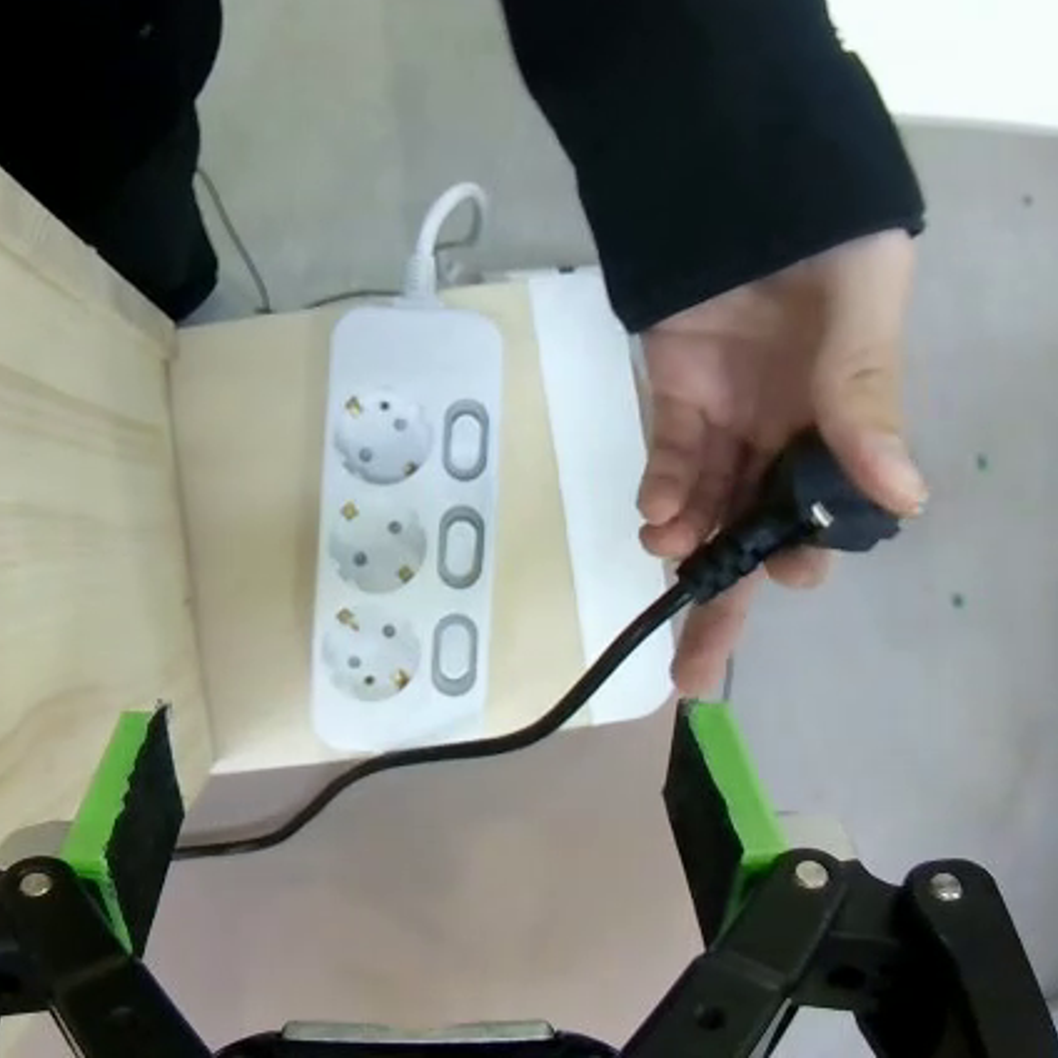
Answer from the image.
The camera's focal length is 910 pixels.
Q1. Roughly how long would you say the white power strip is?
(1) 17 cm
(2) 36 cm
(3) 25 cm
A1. (1) 17 cm

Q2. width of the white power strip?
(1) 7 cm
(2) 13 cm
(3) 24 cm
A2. (1) 7 cm

